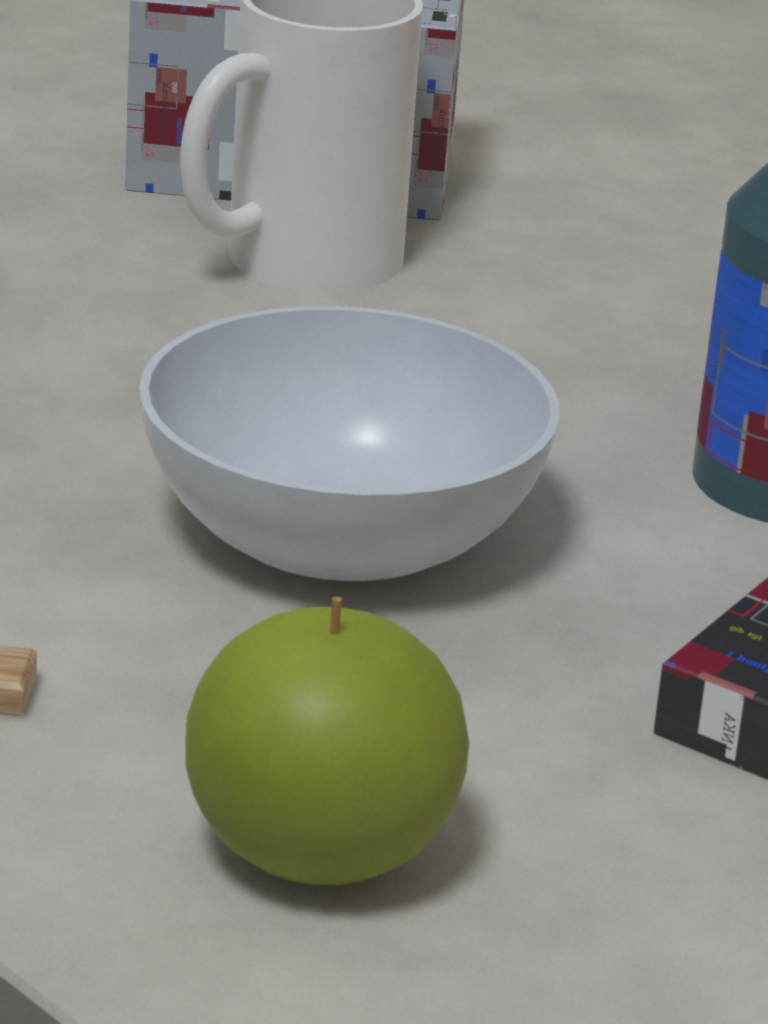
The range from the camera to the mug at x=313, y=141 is one hundred eleven centimetres.
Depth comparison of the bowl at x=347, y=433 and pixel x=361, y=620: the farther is the bowl at x=347, y=433.
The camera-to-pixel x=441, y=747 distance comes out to seventy-seven centimetres.
